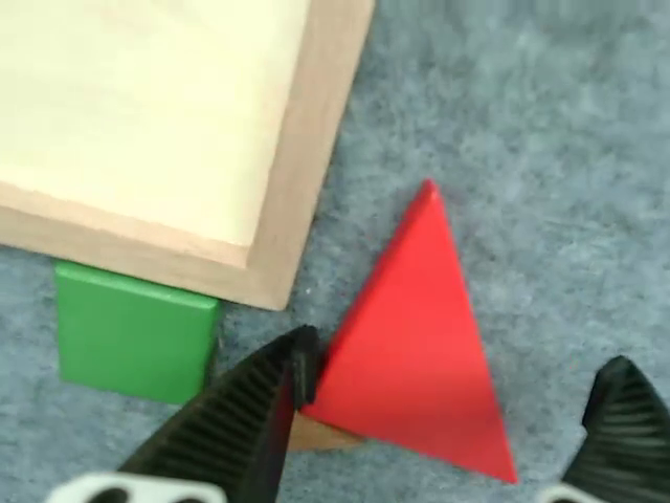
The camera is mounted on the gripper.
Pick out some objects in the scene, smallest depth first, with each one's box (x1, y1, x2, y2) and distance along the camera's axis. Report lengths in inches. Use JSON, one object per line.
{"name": "wooden tray", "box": [0, 0, 374, 309], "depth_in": 3.8}
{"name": "green block", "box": [55, 261, 219, 403], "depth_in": 4.4}
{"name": "red triangular block", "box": [304, 181, 516, 483], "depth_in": 4.5}

